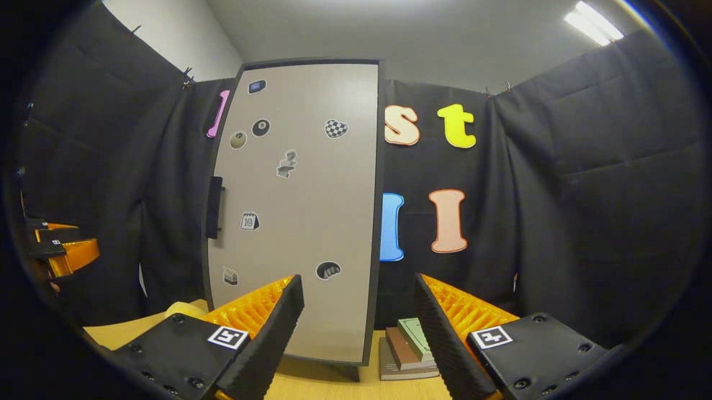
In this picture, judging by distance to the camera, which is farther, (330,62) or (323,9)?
(323,9)

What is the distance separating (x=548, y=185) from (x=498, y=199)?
0.850ft

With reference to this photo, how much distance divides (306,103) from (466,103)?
100.1 centimetres

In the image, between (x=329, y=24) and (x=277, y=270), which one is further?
(x=329, y=24)

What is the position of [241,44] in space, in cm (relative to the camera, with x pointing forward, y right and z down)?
(152.8, -112.3, -166.9)

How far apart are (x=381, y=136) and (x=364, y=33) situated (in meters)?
1.87

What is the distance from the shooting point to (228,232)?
398 millimetres

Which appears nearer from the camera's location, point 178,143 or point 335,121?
point 335,121

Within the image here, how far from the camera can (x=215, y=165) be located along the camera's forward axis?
0.41 m

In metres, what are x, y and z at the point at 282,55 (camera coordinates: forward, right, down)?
(1.815, -0.755, -1.631)

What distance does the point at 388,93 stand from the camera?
1.06 m

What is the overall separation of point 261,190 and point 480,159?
1.00 m

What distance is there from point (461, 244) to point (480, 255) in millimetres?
107

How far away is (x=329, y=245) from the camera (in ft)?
1.37

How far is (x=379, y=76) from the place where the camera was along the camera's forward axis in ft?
1.58

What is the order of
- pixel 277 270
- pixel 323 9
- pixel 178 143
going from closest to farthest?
pixel 277 270 → pixel 178 143 → pixel 323 9

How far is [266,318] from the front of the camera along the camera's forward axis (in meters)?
0.10

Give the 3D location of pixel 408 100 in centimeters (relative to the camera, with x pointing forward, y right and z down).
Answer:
(105.3, 26.9, -57.2)

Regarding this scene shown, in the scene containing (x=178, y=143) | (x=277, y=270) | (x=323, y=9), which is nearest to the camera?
(x=277, y=270)

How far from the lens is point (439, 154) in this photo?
99.3 cm

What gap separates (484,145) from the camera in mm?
1008

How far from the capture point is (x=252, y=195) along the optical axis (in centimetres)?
41.2

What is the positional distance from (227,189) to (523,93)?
4.249 ft
